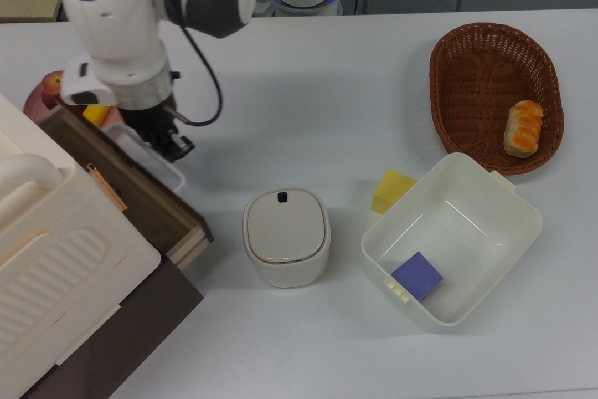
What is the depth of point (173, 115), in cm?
67.4
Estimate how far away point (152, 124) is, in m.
0.65
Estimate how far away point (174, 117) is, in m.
0.68
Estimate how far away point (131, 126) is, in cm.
65.8
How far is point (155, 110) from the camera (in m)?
0.63
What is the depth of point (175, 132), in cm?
69.6
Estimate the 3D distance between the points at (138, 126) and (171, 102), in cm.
5.4
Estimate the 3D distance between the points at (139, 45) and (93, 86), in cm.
9.5
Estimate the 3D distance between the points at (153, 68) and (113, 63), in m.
0.04
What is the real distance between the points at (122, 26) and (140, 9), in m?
0.03
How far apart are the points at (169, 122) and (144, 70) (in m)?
0.11
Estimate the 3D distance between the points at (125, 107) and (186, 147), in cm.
11.2
